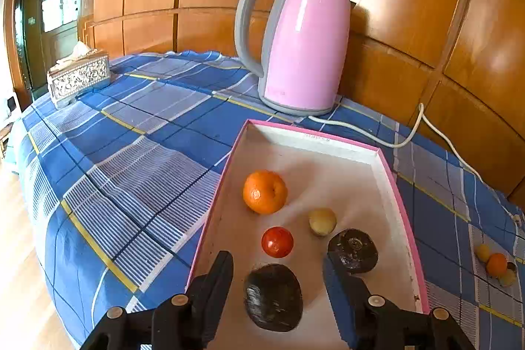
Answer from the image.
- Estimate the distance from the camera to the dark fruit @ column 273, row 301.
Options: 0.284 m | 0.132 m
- 0.132 m
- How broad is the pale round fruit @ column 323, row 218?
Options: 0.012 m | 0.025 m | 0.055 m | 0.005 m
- 0.025 m
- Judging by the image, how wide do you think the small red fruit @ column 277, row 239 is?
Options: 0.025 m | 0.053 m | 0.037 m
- 0.025 m
